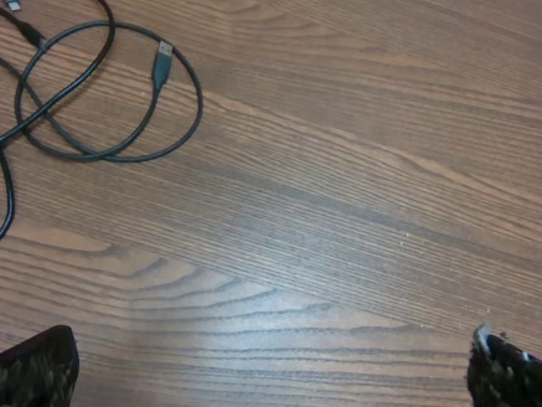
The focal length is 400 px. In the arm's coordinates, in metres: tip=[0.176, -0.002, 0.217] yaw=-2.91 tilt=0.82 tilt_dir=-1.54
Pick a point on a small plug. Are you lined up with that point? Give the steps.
Small plug: at (160, 72)
Spot straight below the gripper: (213, 352)
Error right in the image ≈ -0.064 m
Error up in the image ≈ 0.242 m
Image right, in the arm's axes = (cos(yaw), sin(yaw)) = (cos(-2.91), sin(-2.91)) = (-0.973, -0.230)
Image up, in the arm's axes = (-sin(yaw), cos(yaw)) = (0.230, -0.973)
Move = error right · image right + error up · image up = -0.064 · (-0.973, -0.230) + 0.242 · (0.230, -0.973) = (0.118, -0.221) m
Goal = tip + move = (0.176, -0.002) + (0.118, -0.221) = (0.294, -0.223) m
Length of the move = √(0.118² + (-0.221)²) = 0.251 m
Lined up (within 0.02 m)? 0.251 ≥ 0.02, so no
